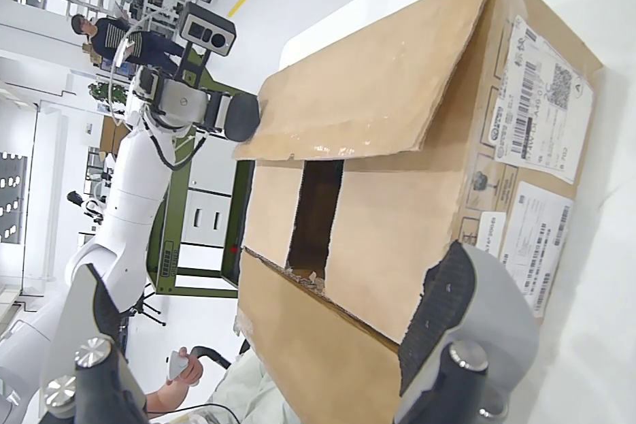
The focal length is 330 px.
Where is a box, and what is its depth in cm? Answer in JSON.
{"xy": [441, 123], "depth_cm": 19.4}
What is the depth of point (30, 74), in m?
5.826
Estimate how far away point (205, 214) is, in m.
2.022
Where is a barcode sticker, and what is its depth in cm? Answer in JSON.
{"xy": [541, 116], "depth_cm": 20.9}
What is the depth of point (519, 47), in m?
0.181
